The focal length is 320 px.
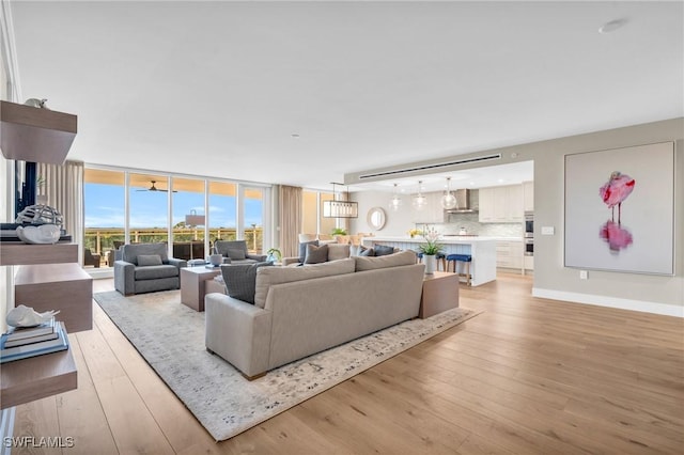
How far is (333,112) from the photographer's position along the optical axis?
12.2 ft

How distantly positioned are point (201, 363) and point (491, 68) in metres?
3.45

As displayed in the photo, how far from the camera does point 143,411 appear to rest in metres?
1.97

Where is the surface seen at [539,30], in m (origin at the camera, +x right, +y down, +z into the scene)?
(1.36, -1.36, 2.20)

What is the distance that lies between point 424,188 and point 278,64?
285 inches

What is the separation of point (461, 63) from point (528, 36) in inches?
19.5

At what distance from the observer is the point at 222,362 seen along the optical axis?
8.54ft

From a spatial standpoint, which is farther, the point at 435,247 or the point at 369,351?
the point at 435,247

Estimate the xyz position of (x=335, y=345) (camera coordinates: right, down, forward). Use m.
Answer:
(-0.06, 1.08, 2.90)

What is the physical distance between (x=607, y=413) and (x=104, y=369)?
360cm

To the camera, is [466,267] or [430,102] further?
[466,267]

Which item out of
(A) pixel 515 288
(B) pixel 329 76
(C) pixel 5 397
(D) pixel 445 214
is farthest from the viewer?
(D) pixel 445 214

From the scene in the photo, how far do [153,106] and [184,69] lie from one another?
107cm

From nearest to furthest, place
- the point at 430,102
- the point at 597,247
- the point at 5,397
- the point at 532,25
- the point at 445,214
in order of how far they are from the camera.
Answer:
the point at 5,397
the point at 532,25
the point at 430,102
the point at 597,247
the point at 445,214

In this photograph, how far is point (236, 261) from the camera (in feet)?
19.7

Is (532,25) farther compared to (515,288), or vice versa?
(515,288)

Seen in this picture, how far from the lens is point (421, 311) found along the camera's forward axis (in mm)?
3871

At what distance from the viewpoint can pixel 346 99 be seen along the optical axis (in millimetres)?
3361

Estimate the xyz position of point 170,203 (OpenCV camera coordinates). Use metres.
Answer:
(-4.14, -0.58, 7.67)

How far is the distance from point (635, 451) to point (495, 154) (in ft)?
15.5

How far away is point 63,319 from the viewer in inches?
82.8

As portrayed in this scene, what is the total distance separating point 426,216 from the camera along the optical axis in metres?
10.0

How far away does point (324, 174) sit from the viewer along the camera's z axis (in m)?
8.04
